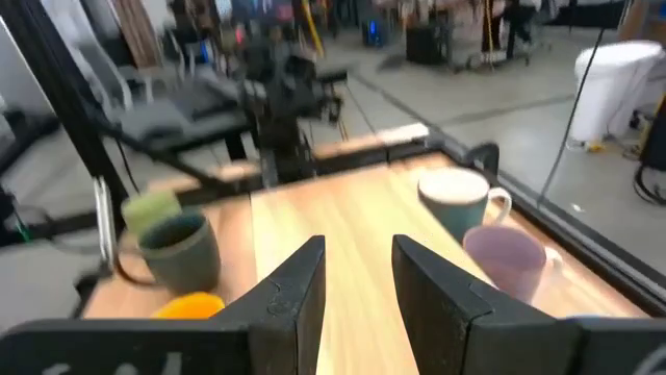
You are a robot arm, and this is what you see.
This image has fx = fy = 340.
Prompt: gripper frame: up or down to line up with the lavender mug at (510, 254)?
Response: down

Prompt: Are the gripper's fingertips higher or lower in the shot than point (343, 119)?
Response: lower

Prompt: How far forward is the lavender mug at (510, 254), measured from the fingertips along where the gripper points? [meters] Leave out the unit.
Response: 0.264

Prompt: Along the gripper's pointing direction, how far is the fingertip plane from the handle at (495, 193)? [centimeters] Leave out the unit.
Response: 35.4

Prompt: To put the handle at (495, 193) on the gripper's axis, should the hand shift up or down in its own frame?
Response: down

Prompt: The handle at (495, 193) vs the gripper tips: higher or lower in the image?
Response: higher

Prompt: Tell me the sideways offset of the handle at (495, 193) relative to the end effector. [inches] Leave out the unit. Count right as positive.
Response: +8.8

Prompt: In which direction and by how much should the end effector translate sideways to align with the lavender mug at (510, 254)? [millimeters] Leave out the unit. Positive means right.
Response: +208

